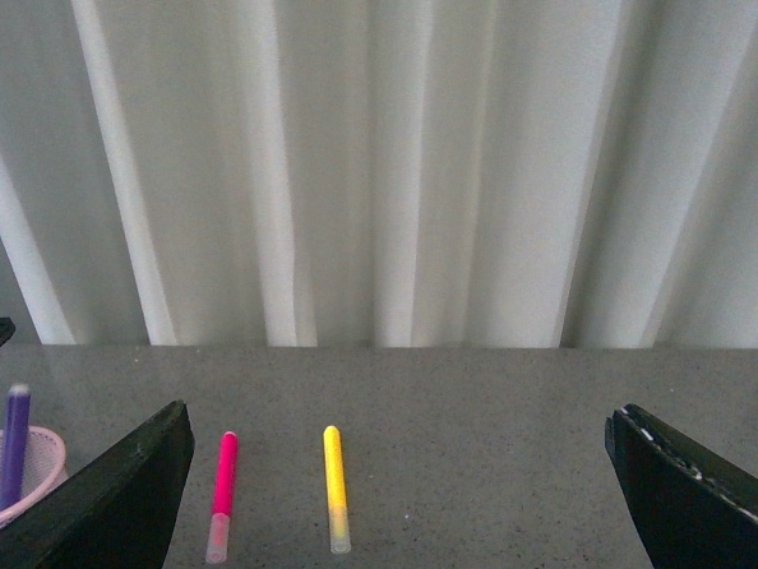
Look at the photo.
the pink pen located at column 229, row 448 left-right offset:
123 millimeters left
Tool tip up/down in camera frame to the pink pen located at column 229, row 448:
down
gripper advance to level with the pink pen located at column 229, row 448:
268 millimeters
